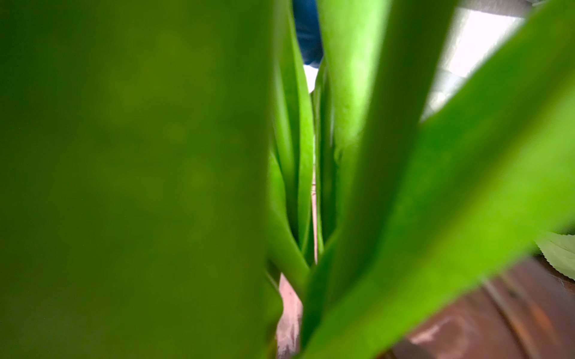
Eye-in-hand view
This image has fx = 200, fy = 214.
- the point at [310, 333] camera depth (mm): 64
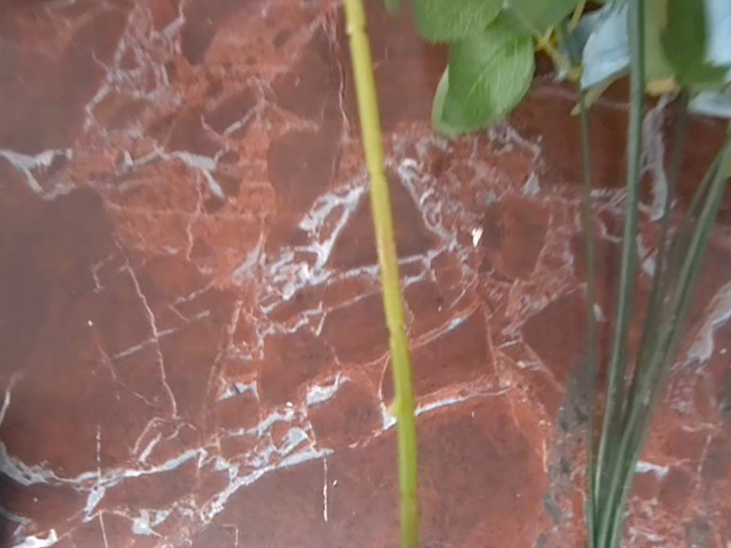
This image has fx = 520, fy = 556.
- the point at [205, 355] camera depth (mm): 219
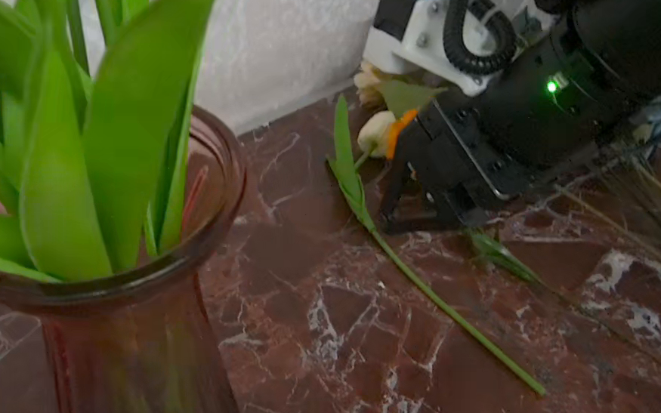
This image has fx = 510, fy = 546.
- the point at [186, 39] camera depth (mm): 96
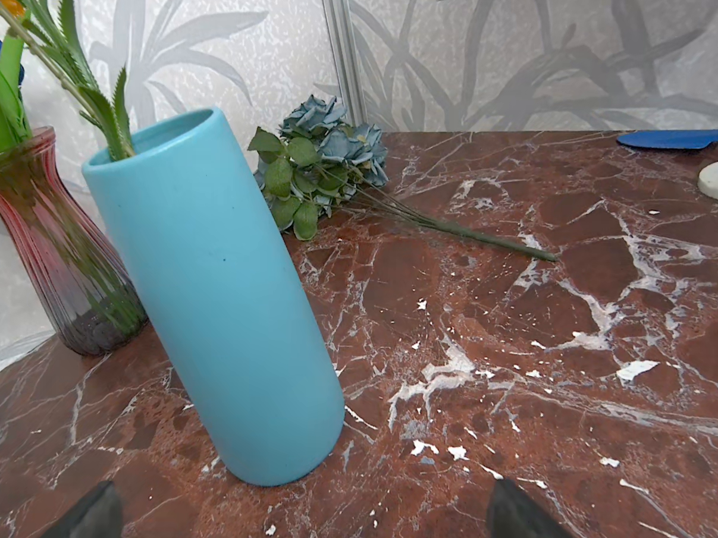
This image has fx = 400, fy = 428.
- the point at [25, 274] camera depth (mm): 470
